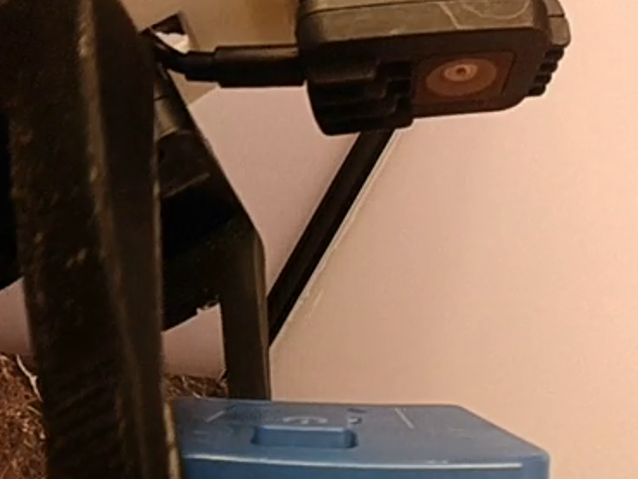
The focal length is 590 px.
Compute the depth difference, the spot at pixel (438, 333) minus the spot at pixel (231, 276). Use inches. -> 22.1 in behind.
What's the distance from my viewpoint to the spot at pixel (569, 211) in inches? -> The depth is 24.8 in.
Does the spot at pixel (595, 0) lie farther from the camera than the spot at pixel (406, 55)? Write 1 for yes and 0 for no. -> 1
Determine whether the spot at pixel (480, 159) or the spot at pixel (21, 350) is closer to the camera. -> It's the spot at pixel (21, 350).
